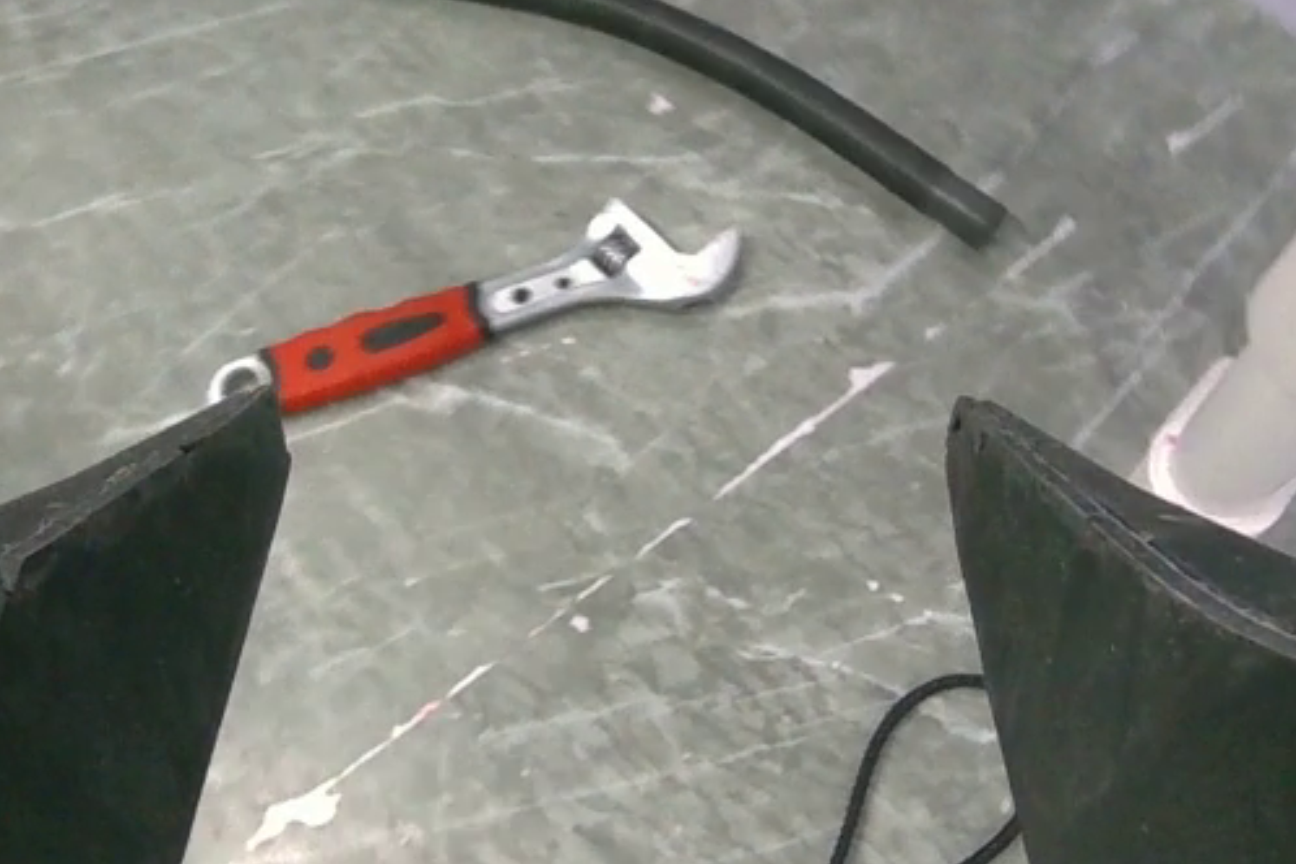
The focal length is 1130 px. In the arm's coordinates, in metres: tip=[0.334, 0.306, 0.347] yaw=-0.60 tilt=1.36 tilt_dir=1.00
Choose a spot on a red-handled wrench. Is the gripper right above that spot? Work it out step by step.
Red-handled wrench: pixel (623, 266)
Going straight down, the gripper lands at: (747, 723)
Offset right in the image ≈ -0.051 m
Offset up in the image ≈ 0.198 m
Image right, in the arm's axes = (cos(yaw), sin(yaw)) = (cos(-0.60), sin(-0.60)) = (0.825, -0.565)
Image up, in the arm's axes = (-sin(yaw), cos(yaw)) = (0.565, 0.825)
Move = offset right × image right + offset up × image up = -0.051 × (0.825, -0.565) + 0.198 × (0.565, 0.825) = (0.070, 0.192) m
Target = tip + move = (0.334, 0.306) + (0.070, 0.192) = (0.404, 0.498) m
Distance to move = √(0.070² + 0.192²) = 0.204 m
Lined up (within 0.02 m)? 0.204 ≥ 0.02, so no
